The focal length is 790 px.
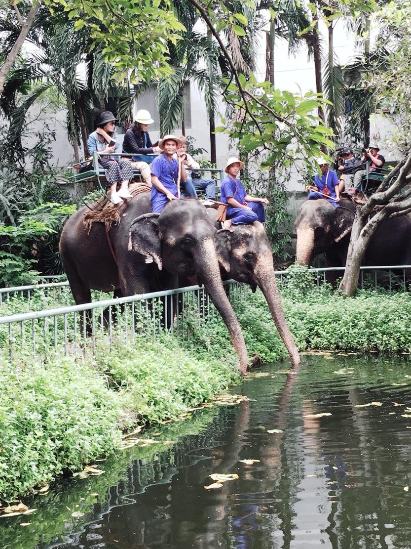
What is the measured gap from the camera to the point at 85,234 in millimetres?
11452

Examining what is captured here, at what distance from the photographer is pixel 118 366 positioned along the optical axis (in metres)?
7.54

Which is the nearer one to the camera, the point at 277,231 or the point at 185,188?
the point at 185,188

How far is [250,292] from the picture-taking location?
12.5m

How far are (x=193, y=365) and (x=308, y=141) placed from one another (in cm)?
410

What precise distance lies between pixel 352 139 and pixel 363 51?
7.21 feet

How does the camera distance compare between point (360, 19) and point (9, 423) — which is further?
point (360, 19)

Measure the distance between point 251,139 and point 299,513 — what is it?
2.43m

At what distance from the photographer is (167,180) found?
396 inches

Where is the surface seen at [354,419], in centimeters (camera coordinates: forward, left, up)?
(723, -136, -133)

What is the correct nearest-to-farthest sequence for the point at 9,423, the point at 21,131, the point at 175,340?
1. the point at 9,423
2. the point at 175,340
3. the point at 21,131

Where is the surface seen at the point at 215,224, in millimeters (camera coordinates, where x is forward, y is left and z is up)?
(10042, -125, 631)

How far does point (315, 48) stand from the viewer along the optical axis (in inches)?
727

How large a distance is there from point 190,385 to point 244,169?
11.4 m

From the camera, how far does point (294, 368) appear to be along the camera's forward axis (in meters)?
10.2

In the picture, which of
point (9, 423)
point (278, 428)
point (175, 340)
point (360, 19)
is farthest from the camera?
point (360, 19)

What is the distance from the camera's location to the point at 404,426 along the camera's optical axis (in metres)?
6.92

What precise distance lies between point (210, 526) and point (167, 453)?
5.76 ft

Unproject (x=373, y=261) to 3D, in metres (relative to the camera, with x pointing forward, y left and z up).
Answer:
(16.54, -3.52, 0.28)

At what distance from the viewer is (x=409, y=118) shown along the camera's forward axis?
1280 cm

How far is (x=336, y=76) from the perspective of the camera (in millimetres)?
18099

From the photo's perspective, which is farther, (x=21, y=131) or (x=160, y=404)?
(x=21, y=131)

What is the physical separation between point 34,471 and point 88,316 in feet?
22.2
